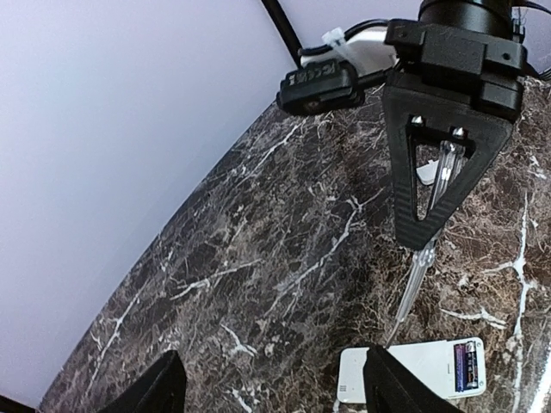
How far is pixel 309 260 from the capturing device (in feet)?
1.210

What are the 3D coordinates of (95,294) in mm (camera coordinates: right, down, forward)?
(-370, 186, 538)

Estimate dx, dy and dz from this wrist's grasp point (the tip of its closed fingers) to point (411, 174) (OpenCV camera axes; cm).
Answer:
(7.0, -7.1, 4.4)

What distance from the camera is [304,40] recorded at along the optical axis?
76.8 centimetres

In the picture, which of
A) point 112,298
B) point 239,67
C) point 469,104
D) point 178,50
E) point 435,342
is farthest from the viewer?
point 239,67

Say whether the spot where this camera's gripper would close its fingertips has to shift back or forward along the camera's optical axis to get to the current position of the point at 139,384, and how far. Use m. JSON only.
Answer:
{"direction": "back", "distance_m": 0.026}

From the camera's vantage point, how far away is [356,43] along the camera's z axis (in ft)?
0.467

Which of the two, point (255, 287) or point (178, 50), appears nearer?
point (255, 287)

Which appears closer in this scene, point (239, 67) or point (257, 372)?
point (257, 372)

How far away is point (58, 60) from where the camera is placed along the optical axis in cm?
40.3

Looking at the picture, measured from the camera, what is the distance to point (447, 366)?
0.653 ft

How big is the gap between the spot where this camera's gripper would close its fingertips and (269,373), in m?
0.238

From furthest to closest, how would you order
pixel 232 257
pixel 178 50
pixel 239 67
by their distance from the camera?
pixel 239 67, pixel 178 50, pixel 232 257

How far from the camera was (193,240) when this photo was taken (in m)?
0.515

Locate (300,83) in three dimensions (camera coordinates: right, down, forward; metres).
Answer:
(0.020, -0.075, 0.169)

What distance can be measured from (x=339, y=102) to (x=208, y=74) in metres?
0.557

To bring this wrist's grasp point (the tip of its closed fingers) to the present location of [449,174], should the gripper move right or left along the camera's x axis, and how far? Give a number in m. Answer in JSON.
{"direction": "right", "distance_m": 0.090}

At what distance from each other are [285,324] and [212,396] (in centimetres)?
12.7

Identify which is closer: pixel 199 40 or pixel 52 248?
pixel 52 248

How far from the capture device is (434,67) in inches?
4.15

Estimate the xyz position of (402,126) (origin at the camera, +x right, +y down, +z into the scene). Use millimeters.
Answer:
(66, -40, 131)

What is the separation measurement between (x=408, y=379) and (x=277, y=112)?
67.4cm

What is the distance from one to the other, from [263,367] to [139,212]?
42.7cm

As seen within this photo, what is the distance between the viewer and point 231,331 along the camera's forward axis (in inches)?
13.86

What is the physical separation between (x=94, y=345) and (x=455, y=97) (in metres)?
0.630

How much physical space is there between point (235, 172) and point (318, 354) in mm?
402

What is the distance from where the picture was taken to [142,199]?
58.7 cm
